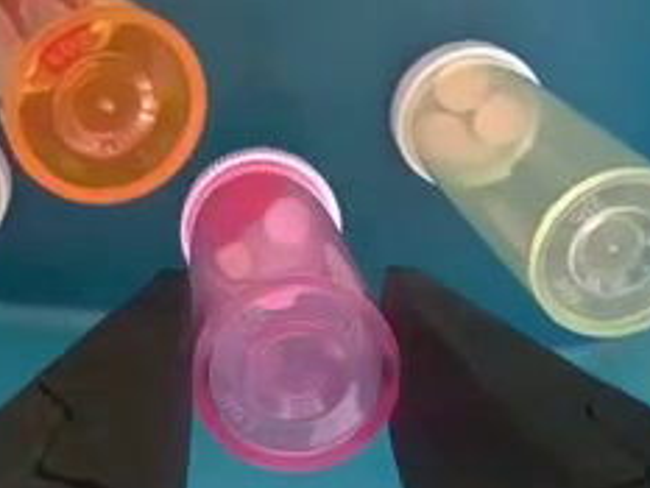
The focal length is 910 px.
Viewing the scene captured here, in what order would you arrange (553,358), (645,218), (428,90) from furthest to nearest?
1. (428,90)
2. (645,218)
3. (553,358)

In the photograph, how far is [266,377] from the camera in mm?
95

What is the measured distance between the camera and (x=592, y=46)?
171 mm

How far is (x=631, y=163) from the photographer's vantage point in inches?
4.49

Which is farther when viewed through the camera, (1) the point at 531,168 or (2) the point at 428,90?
(2) the point at 428,90

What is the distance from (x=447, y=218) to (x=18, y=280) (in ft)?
0.274

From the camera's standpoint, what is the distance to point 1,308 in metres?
0.172

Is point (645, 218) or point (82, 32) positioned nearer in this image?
point (82, 32)

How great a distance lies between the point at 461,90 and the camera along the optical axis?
15.1 cm

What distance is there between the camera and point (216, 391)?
0.095 meters

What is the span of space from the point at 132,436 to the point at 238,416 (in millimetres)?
29

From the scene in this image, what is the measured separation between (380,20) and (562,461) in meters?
0.109

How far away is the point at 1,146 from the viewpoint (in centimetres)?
15.9

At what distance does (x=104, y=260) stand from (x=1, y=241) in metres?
0.020

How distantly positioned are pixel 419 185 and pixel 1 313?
84 mm

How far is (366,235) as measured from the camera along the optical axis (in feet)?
0.586

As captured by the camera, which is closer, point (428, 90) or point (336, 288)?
point (336, 288)

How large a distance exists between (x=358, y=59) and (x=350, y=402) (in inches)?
3.27

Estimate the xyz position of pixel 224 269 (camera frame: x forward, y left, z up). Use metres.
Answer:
(0.103, 0.012, -0.003)

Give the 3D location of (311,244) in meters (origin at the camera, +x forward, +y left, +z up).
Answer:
(0.107, 0.002, 0.000)

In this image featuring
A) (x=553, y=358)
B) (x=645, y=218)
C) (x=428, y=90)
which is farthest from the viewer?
(x=428, y=90)

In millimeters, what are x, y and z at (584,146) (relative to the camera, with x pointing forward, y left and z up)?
(119, -32, 13)

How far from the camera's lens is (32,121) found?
0.094 meters
